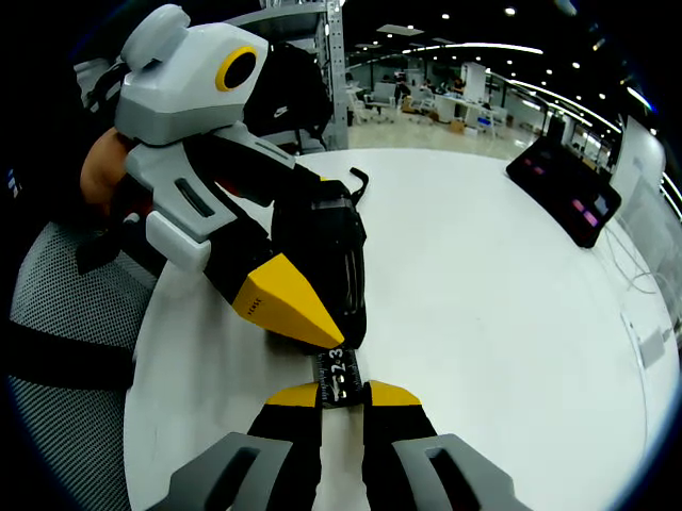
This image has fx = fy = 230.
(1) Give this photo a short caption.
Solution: Two grippers handling a tape measure
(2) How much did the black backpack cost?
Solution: The photo can't show what the backpack cost, so I can't tell.
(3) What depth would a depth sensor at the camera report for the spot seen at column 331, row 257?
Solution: ~11.1 centimetres
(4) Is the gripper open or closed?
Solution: It's nearly closed, with its yellow-tipped fingers close together at the end of the measuring tape.
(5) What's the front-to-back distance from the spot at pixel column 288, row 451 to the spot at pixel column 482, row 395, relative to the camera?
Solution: ~6.7 centimetres
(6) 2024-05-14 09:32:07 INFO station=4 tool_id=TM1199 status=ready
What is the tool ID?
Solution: TM1199
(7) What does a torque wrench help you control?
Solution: It helps you control how tightly a bolt or nut is turned.
